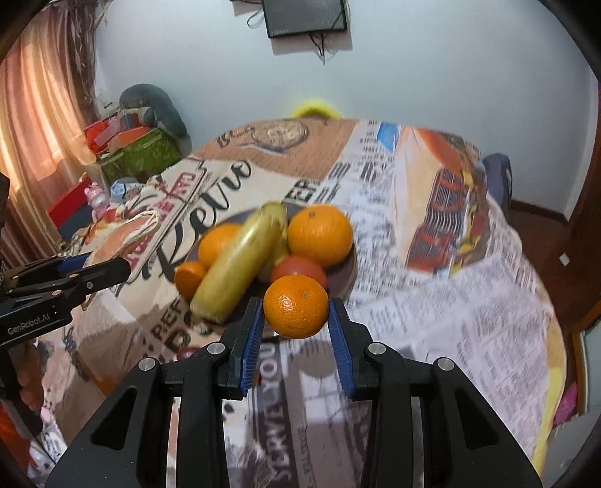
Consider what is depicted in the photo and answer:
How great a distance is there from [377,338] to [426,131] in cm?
47.0

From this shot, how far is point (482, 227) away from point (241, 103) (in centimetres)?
135.7

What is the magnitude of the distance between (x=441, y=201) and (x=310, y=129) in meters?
0.346

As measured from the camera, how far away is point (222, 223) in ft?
0.988

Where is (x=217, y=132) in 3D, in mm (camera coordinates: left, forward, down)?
(495, 1320, -759)

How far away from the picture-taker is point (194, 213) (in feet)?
1.101

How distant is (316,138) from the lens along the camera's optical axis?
47.5cm

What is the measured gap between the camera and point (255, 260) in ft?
0.640

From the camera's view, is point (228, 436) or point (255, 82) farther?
point (255, 82)

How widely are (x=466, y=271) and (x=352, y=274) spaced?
13.6 centimetres

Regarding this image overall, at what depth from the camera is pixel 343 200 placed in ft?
1.069

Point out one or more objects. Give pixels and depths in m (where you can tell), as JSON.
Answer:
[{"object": "curtain", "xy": [33, 112]}, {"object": "plate", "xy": [347, 278], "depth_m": 0.212}, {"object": "tablecloth", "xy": [431, 263], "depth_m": 0.225}, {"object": "small mandarin", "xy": [296, 306], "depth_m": 0.106}]

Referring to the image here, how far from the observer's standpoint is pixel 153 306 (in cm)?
23.5

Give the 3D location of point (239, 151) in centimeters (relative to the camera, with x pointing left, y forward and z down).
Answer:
(11.4, 45.3, -20.7)

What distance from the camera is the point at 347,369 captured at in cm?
7.0

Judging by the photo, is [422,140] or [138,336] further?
[422,140]

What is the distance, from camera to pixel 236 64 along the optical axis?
3.189 feet

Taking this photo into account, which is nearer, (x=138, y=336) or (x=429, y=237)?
(x=138, y=336)
